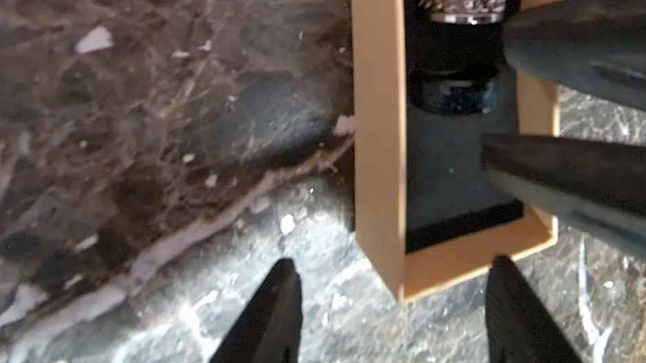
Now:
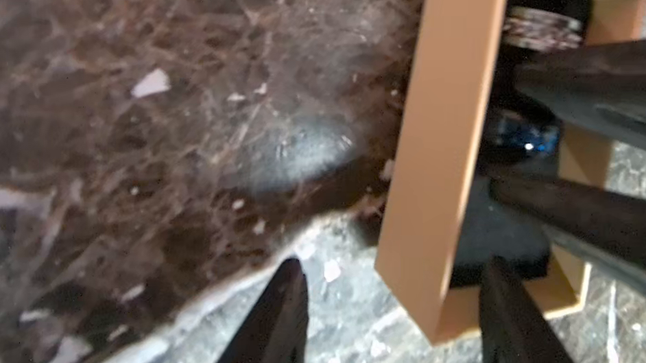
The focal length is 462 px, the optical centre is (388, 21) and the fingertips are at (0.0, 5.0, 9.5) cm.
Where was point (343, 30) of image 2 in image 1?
out of view
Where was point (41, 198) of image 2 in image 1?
out of view
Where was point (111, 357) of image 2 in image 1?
[68, 305]
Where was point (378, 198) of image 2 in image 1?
[331, 153]
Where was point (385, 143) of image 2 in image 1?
[336, 100]
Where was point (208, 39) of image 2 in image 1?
out of view
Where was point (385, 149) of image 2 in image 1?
[336, 105]
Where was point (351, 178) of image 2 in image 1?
[302, 133]
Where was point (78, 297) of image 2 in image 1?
[32, 246]
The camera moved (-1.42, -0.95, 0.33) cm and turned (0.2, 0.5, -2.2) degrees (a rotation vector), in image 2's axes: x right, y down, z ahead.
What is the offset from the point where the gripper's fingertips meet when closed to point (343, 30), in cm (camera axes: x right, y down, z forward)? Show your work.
Match in image 1: out of view, so can't triangulate
Depth ~ 10.4 cm
Right of the camera = (x - centre x) * depth / focal length = (343 - 388) * 10.4 / 462 = -1.0 cm
Down from the camera = (y - centre y) * depth / focal length = (30 - 21) * 10.4 / 462 = 0.2 cm
From the fingertips = (right, down, depth) - fingertips = (-1.0, 0.2, 10.4) - (0.0, 5.0, 9.5) = (-1.0, -4.8, 0.9) cm
Between the fingers? no
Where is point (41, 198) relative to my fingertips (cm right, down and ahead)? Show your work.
Match in image 1: out of view, so can't triangulate
Depth ~ 8.2 cm
Right of the camera ~ -6.2 cm
Down from the camera ~ 3.0 cm
From the fingertips = (right, down, depth) - fingertips = (-6.2, 3.0, 8.2) - (0.0, 5.0, 9.5) = (-6.2, -2.0, -1.3) cm
Between the fingers? no
